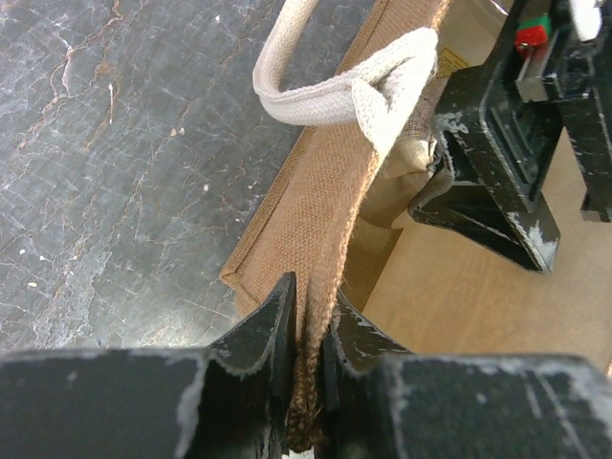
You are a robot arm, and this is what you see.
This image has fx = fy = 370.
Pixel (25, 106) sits 288 millimeters from the camera.
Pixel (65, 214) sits 293 millimeters from the camera.
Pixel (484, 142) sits 103 millimeters from the camera.
